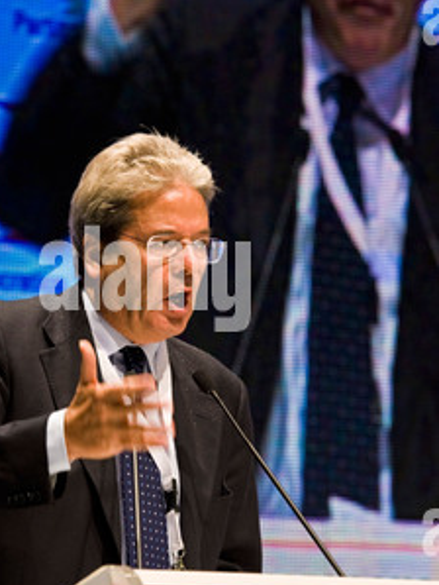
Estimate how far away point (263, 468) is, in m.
4.604
